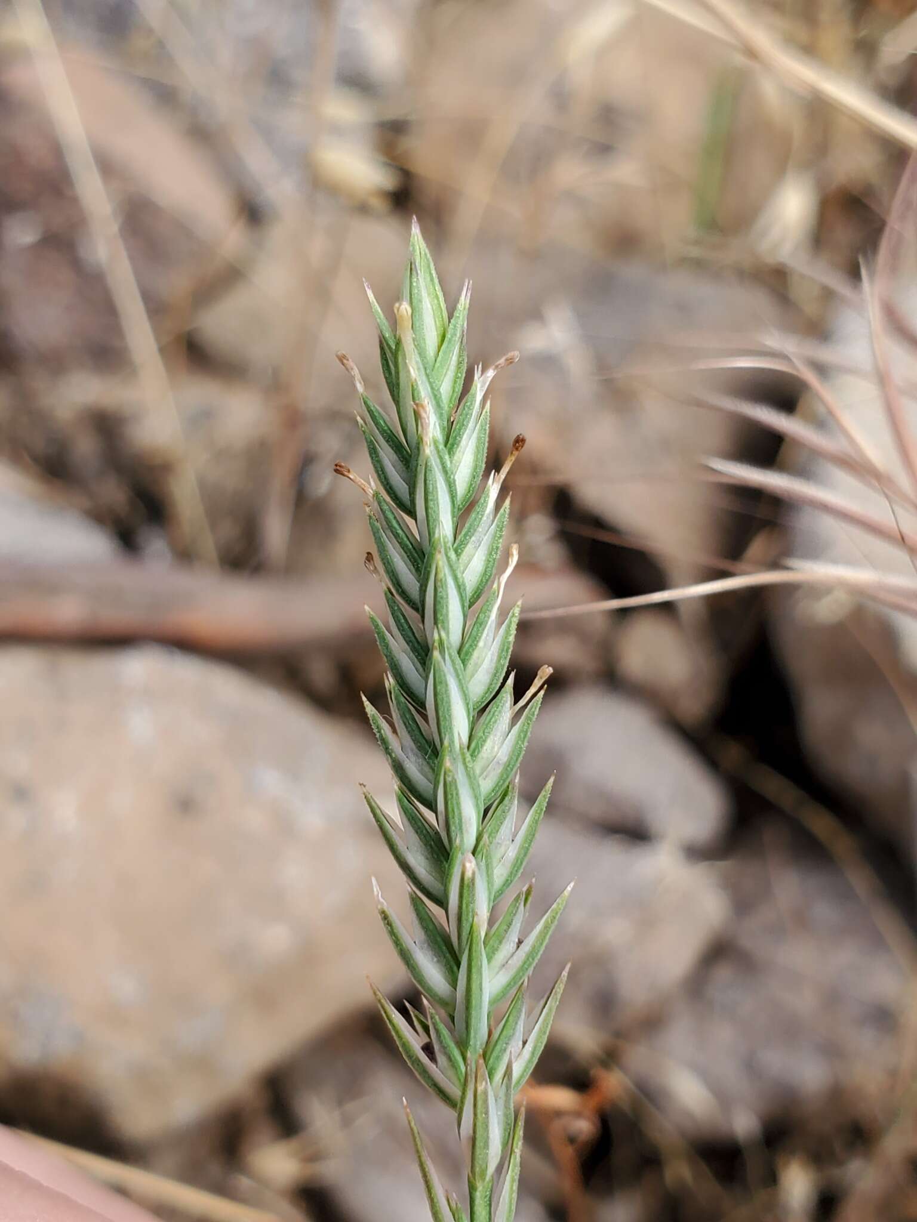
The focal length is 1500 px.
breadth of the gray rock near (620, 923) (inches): 1.1
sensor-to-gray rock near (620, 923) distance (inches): 8.4
